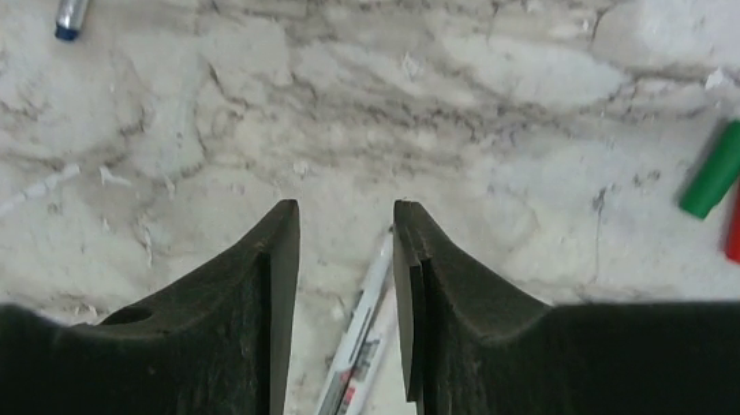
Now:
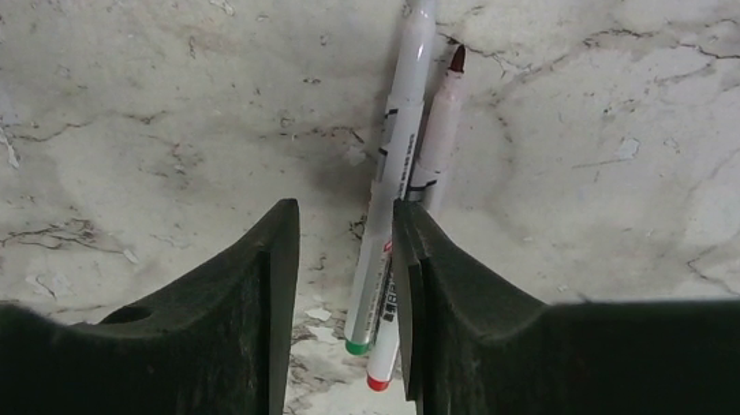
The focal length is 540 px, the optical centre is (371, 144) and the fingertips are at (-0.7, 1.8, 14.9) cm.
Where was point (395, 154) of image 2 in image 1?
[357, 320]
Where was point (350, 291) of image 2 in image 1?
[314, 405]
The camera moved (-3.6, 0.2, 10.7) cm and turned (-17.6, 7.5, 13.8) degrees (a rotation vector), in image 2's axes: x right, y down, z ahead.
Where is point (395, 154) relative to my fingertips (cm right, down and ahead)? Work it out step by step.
Match in image 1: (357, 320)
Lens distortion: small
Corrected for the turn = (357, 320) rotated by (17.6, -7.5, -13.8) degrees = (310, 157)
Parallax in x = 310 − 395 = -85 px
Pixels from centre = 310 − 371 = -61 px
Depth = (focal length × move right − pixels from centre × move ahead) / parallax = (540 × (-3.6) − (-61) × 10.7) / (-85) = (-1944 − (-652.7)) / (-85) = -1291.3 / (-85) = 15.2 cm
Right of the camera = (x − centre x) × depth / focal length = (395 − 371) × 15.2 / 540 = 0.7 cm
Down from the camera = (y − centre y) × depth / focal length = (154 − 144) × 15.2 / 540 = 0.3 cm
Offset = (right, down, depth) − fingertips = (0.7, 0.3, 15.2) − (-0.7, 1.8, 14.9) = (1.4, -1.5, 0.3) cm
If I closed now, would that point be between the fingertips? maybe
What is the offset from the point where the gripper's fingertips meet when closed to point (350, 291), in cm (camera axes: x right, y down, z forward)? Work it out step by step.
Match in image 1: (314, 405)
Lens distortion: small
Corrected for the turn = (314, 405) rotated by (17.6, -7.5, -13.8) degrees = (291, 239)
Parallax in x = 291 − 350 = -59 px
Pixels from centre = 291 − 371 = -80 px
Depth = (focal length × move right − pixels from centre × move ahead) / parallax = (540 × (-3.6) − (-80) × 10.7) / (-59) = (-1944 − (-856)) / (-59) = -1088 / (-59) = 18.4 cm
Right of the camera = (x − centre x) × depth / focal length = (350 − 371) × 18.4 / 540 = -0.7 cm
Down from the camera = (y − centre y) × depth / focal length = (291 − 144) × 18.4 / 540 = 5.0 cm
Offset = (right, down, depth) − fingertips = (-0.7, 5.0, 18.4) − (-0.7, 1.8, 14.9) = (0.0, 3.2, 3.5) cm
If I closed now, would that point be between the fingertips? no
